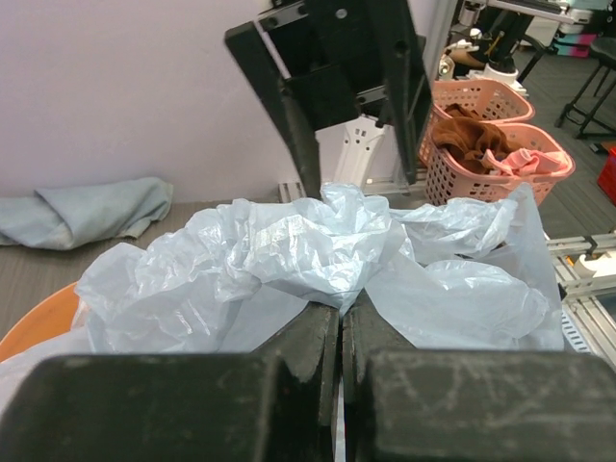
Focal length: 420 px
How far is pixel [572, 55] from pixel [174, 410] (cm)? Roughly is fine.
~533 centimeters
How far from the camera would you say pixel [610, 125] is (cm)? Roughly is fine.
~316 centimeters
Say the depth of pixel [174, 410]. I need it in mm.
~32 millimeters
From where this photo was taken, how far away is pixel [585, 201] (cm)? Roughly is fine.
~240 centimeters
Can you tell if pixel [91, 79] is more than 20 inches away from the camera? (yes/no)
yes
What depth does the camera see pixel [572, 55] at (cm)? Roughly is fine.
~415 centimeters
